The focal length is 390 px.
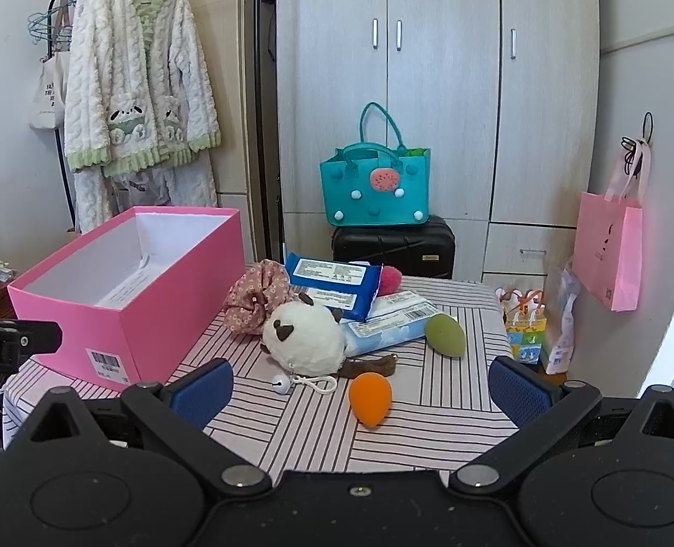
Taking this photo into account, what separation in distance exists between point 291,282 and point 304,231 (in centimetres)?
89.0

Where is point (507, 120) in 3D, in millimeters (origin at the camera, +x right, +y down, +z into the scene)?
(525, -479, 1095)

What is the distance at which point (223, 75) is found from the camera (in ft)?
4.17

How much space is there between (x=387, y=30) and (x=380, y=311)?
0.96 meters

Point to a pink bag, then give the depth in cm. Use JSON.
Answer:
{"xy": [607, 257], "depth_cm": 84.4}

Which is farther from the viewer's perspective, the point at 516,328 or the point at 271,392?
the point at 516,328

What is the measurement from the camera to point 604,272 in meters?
0.85

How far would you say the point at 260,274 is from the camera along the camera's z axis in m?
0.45

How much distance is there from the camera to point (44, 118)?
114.0 centimetres

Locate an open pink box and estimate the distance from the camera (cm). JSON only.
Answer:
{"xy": [151, 313], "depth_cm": 36.1}

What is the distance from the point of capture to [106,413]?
0.248ft

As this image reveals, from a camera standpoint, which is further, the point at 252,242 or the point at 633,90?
the point at 252,242

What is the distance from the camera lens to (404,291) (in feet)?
1.85

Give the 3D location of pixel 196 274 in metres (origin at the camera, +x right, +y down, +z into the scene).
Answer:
(-0.165, 0.002, 0.445)

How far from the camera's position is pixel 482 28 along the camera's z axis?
980mm

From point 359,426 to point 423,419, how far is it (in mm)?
60

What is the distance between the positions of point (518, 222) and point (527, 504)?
1.34 meters

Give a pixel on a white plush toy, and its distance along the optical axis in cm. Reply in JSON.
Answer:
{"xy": [306, 337], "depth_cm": 38.0}

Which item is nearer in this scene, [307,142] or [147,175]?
[307,142]

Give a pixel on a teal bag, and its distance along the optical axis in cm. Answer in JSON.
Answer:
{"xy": [375, 193], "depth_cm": 109.3}

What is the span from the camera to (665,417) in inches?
2.59

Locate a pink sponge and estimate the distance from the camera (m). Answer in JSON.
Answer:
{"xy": [391, 278], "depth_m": 0.530}

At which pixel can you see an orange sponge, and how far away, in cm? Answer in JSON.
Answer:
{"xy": [371, 398], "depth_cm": 33.8}
